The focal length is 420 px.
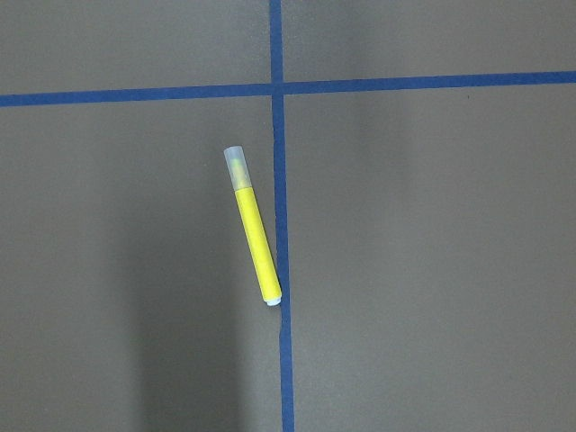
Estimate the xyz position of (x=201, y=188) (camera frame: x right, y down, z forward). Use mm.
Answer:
(-74, -22, 355)

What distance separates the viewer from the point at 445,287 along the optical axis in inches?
13.83

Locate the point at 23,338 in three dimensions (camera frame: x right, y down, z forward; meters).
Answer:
(-0.228, 0.107, 0.357)

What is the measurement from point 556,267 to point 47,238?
1.427ft

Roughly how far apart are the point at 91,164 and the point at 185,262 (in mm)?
117

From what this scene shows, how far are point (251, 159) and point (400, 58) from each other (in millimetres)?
152

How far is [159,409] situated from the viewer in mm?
355

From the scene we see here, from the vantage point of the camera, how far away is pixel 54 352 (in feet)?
1.169

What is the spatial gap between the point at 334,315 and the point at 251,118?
182mm

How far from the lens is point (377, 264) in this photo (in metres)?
0.352

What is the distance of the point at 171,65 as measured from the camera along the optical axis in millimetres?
354

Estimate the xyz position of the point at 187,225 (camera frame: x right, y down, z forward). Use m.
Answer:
(-0.086, 0.009, 0.355)

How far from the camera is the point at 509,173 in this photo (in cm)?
35.0

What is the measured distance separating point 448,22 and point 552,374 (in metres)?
0.310

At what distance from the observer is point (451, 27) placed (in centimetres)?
35.0

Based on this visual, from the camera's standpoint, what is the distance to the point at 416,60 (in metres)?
0.351

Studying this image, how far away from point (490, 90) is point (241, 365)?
1.033ft

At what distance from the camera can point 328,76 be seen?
352 mm
